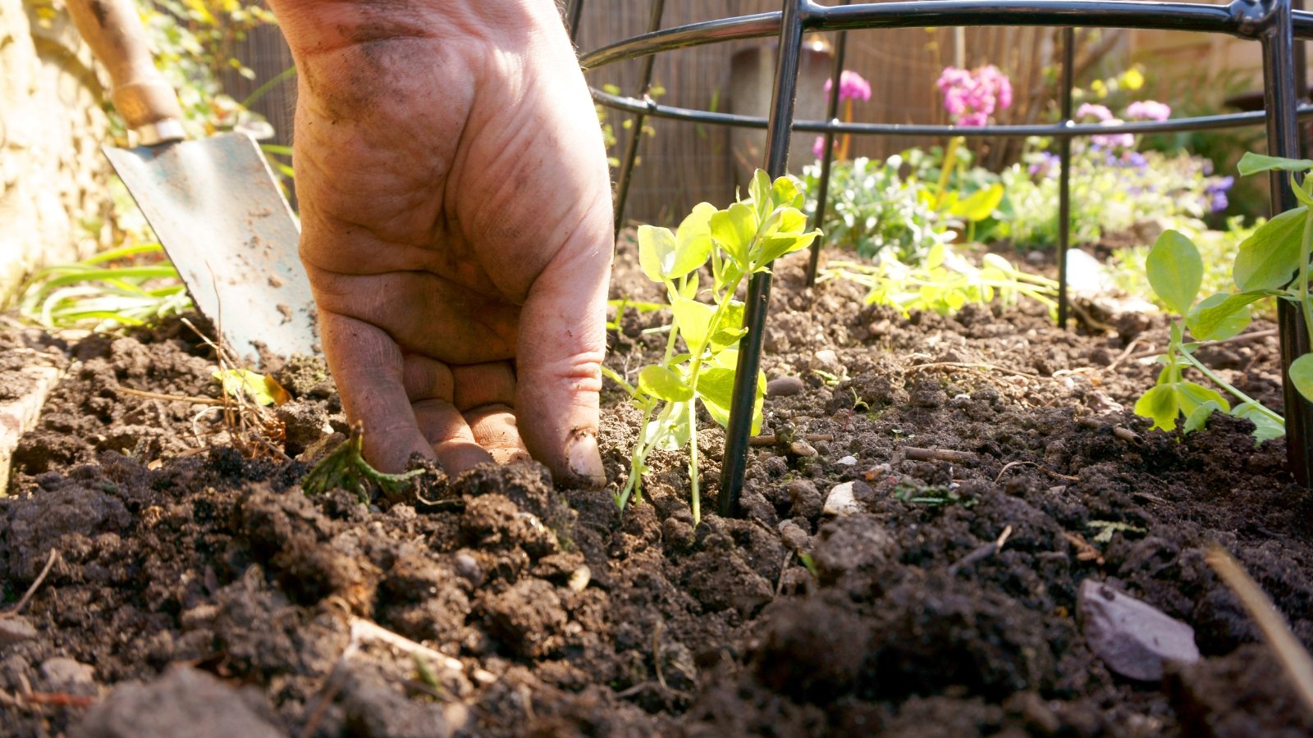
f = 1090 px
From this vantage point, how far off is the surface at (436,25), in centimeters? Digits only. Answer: 38.0
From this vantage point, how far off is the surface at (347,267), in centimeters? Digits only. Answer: 42.2
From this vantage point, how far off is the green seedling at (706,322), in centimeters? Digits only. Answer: 37.0
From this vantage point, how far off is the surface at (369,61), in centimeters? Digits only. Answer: 37.5
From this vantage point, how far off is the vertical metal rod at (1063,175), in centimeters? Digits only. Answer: 65.9
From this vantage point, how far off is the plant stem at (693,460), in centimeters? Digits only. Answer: 36.7
